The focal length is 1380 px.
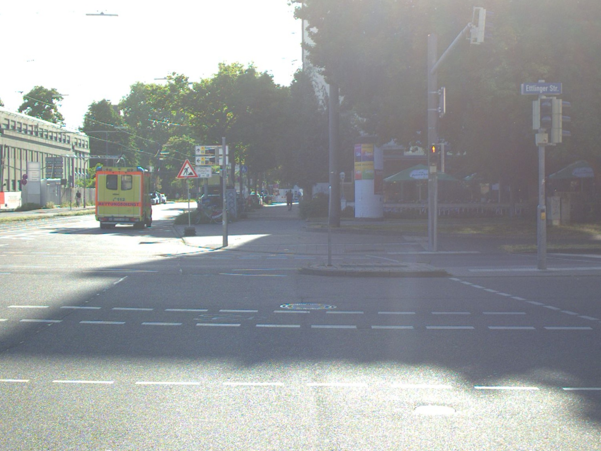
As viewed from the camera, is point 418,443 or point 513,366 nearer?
point 418,443

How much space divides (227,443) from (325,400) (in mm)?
1991

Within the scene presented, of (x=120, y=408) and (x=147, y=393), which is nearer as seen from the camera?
(x=120, y=408)

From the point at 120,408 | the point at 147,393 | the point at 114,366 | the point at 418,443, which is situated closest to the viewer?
the point at 418,443

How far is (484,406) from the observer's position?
34.8 feet

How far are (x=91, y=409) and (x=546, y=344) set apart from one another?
634 centimetres

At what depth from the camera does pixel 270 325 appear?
16.5m

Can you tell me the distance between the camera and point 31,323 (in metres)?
16.2

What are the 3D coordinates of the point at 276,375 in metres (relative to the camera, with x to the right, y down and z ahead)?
(-0.21, 1.30, 12.08)

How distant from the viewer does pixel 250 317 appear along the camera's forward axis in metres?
17.6

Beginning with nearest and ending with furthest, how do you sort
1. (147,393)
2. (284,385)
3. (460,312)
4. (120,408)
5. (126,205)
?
(120,408)
(147,393)
(284,385)
(460,312)
(126,205)

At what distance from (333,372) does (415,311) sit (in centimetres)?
612

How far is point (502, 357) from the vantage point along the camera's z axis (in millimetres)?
13728

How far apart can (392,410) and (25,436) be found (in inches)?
110

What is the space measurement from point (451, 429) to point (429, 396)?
1.48 m

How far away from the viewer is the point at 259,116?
7607cm

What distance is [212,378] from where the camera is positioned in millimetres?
11810

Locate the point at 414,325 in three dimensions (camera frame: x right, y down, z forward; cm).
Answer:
(138, 120, 1674)

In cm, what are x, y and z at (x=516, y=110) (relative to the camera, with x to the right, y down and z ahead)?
(694, -366, 4437)

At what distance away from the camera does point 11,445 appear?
28.5 feet

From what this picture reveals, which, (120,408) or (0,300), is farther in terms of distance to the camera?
(0,300)

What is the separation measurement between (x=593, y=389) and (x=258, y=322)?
6094 mm

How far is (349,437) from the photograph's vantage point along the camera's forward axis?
9085 mm
